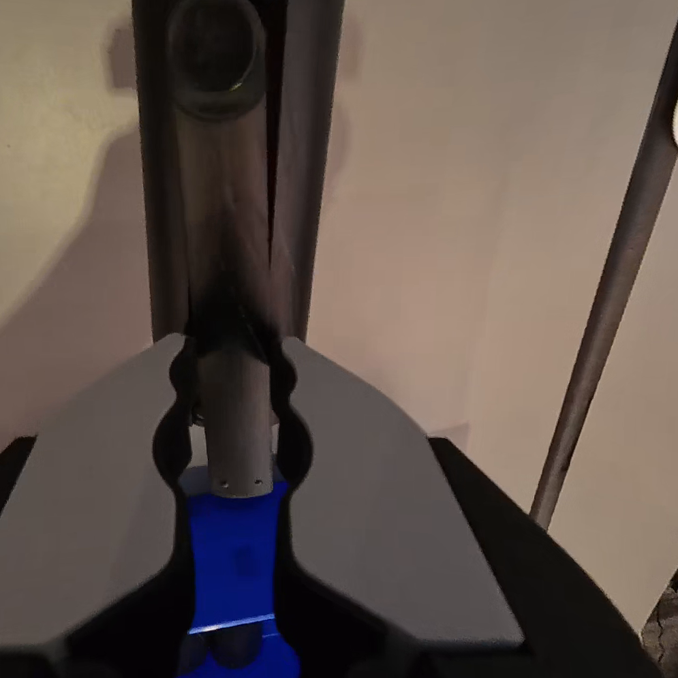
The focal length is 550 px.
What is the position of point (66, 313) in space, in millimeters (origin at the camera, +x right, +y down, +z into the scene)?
(-139, -12, 259)

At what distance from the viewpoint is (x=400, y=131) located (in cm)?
27.0

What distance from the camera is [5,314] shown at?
248mm

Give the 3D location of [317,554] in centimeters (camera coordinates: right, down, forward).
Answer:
(-0.3, 2.9, 7.3)

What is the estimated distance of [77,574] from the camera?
65 mm

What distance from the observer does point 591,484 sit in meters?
0.47

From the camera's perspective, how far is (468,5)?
253 mm

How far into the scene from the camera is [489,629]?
6.7 centimetres

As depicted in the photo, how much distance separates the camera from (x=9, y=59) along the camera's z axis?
0.662 ft

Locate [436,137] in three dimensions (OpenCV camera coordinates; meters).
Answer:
(0.042, -0.093, 0.278)

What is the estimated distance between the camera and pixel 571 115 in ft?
0.97

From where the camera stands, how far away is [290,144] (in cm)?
12.1
